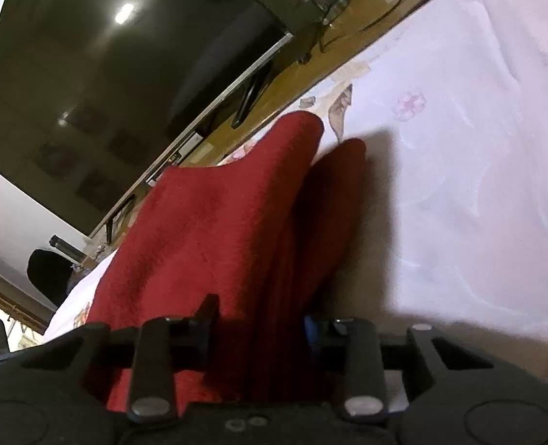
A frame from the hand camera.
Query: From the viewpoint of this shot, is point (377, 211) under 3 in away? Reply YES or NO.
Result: NO.
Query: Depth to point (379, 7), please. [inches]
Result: I'd estimate 23.1 in.
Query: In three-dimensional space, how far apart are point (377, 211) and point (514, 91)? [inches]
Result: roughly 3.9 in
